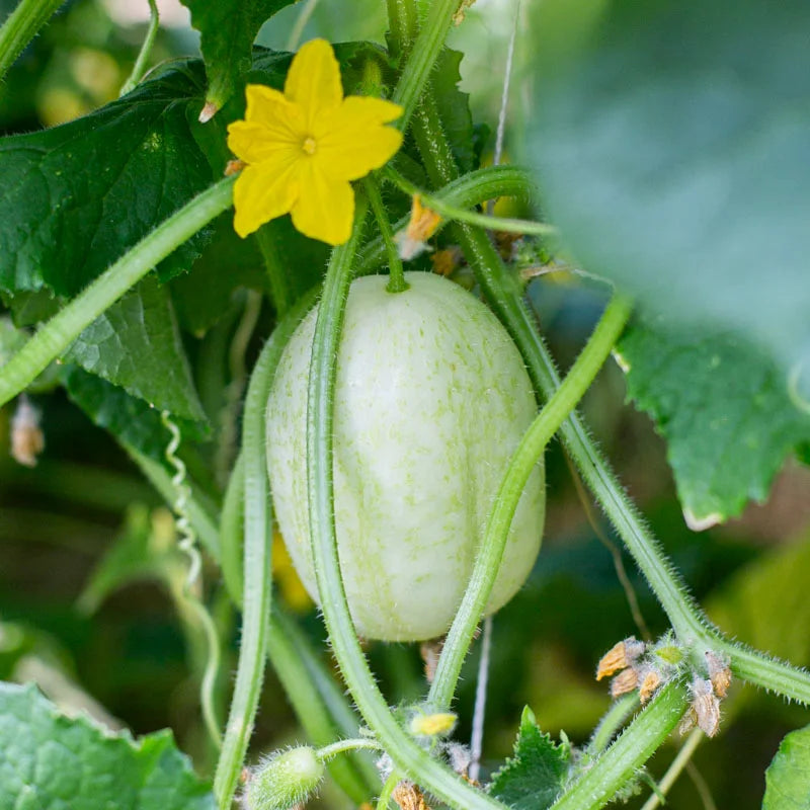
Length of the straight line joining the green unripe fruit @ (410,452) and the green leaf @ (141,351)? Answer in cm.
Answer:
It comes to 10 centimeters.
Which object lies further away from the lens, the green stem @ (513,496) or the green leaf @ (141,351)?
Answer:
The green leaf, it's more distant.
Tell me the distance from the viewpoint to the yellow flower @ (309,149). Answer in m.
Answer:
Around 0.36 meters.
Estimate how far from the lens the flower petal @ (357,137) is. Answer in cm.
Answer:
The camera is 35 centimeters from the flower petal @ (357,137).
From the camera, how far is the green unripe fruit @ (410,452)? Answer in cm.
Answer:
Looks like 38 centimeters.
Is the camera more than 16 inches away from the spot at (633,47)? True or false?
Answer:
false
